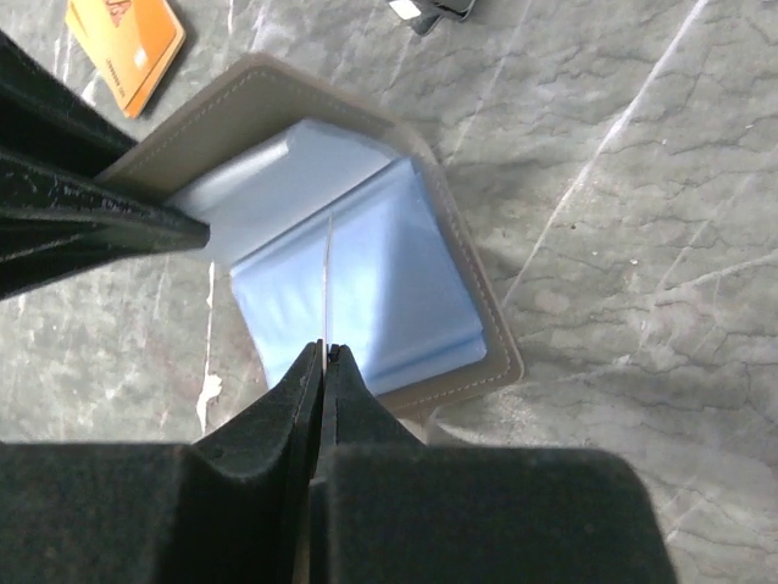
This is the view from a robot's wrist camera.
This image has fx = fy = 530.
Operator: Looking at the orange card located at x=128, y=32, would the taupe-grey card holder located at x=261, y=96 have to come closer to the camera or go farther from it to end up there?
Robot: farther
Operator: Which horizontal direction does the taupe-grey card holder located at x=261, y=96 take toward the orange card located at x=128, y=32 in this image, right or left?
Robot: left
